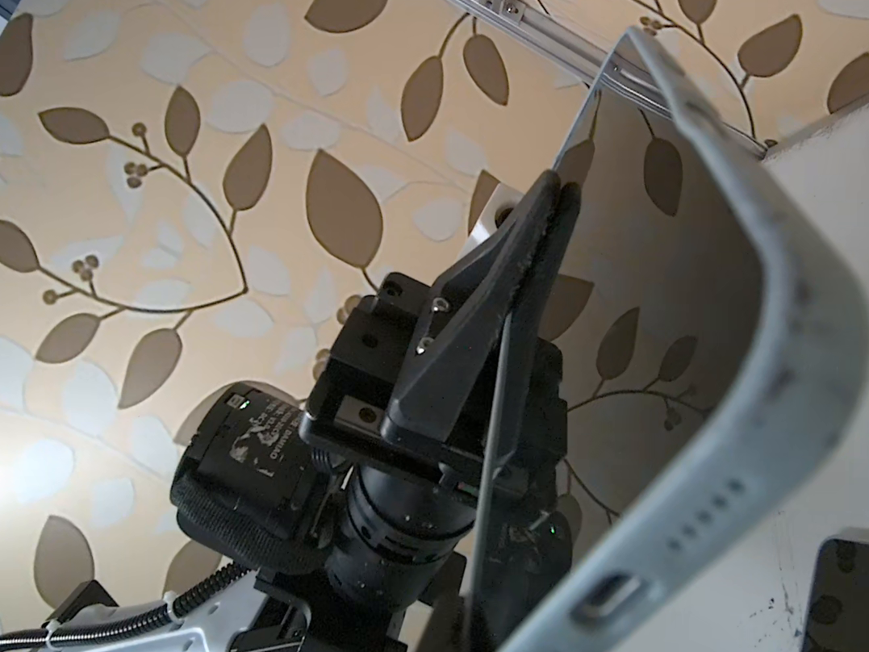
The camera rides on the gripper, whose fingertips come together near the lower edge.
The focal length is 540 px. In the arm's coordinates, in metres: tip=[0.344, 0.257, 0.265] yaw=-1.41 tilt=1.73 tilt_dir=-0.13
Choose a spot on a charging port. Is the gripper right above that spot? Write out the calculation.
Charging port: pixel (616, 595)
Going straight down, the gripper lands: below the picture
Gap right in the picture ≈ 0.030 m
Gap up in the picture ≈ -0.033 m (measured in the arm's xy plane; from this camera angle, the point appears above the landing spot)
Picture right, in the arm's axes = (cos(yaw), sin(yaw)) = (cos(-1.41), sin(-1.41)) = (0.160, -0.987)
Picture up, in the arm's axes = (-sin(yaw), cos(yaw)) = (0.987, 0.160)
Move = gap right × picture right + gap up × picture up = 0.030 × (0.160, -0.987) + (-0.033) × (0.987, 0.160) = (-0.028, -0.035) m
Goal = tip + move = (0.344, 0.257) + (-0.028, -0.035) = (0.316, 0.222) m
Distance to move = √((-0.028)² + (-0.035)²) = 0.045 m
Lined up (within 0.02 m)? 0.045 ≥ 0.02, so no
